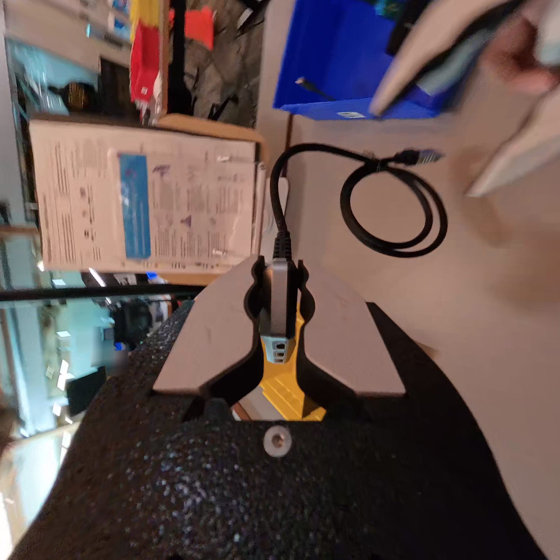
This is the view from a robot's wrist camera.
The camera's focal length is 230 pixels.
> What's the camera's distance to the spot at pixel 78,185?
47.7 cm
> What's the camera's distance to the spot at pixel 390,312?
39.6 cm
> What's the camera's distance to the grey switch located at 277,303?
11.3 cm
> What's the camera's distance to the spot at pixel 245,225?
52.2 cm
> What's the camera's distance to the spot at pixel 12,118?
474.4 cm
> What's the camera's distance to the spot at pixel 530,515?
27.2 cm
